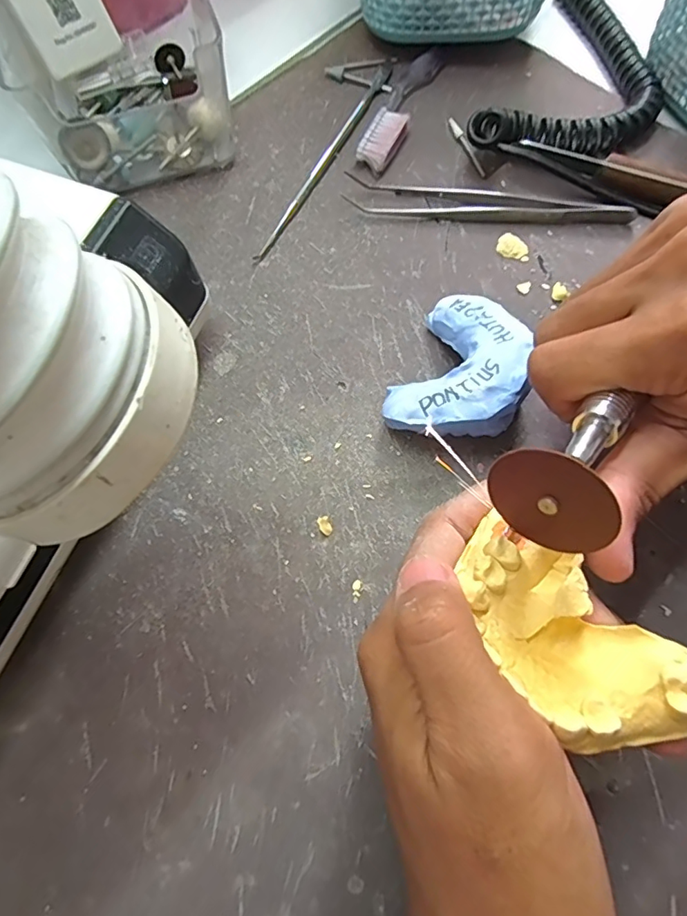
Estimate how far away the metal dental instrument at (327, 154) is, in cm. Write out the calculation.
Edges: (391, 62), (262, 261)
Physical size across the line of sight ≈ 12.9 cm
Apparent size = sqrt((391 - 262)^2 + (261 - 62)^2) = 237 px
Focal length ≈ 520 px
Depth = focal length * physical size / apparent size = 520 * 12.9 / 237 = 28.3 cm
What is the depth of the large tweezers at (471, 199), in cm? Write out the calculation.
Edges: (348, 177), (635, 214)
Physical size across the line of sight ≈ 14.9 cm
Apparent size = sqrt((635 - 348)^2 + (214 - 177)^2) = 289 px
Depth = focal length * physical size / apparent size = 520 * 14.9 / 289 = 26.8 cm
